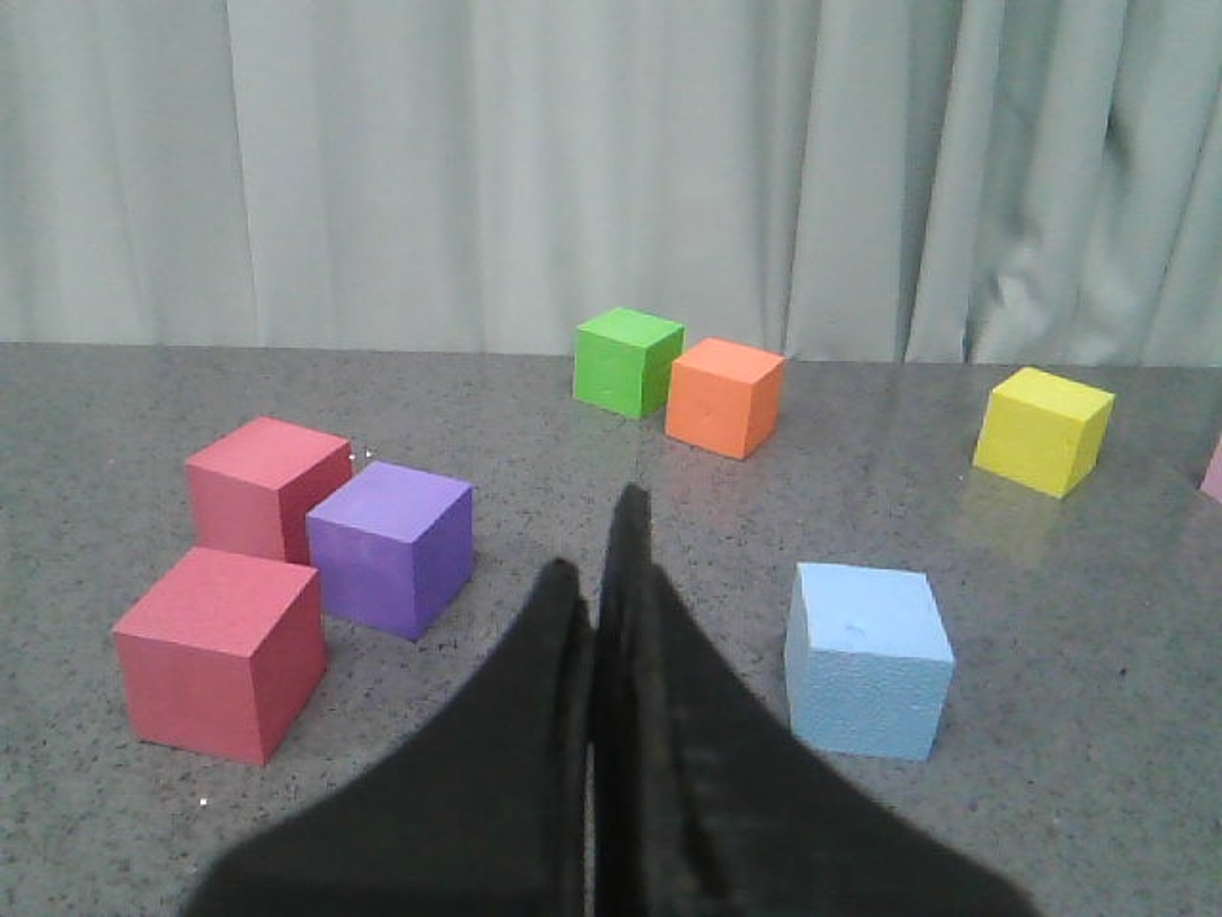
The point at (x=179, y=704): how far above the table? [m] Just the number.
0.027
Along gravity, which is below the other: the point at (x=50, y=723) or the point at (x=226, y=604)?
point at (x=50, y=723)
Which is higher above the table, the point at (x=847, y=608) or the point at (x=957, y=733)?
point at (x=847, y=608)
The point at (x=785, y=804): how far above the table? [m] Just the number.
0.265
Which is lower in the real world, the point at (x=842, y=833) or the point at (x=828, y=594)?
point at (x=828, y=594)
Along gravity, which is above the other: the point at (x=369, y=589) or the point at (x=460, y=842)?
point at (x=460, y=842)
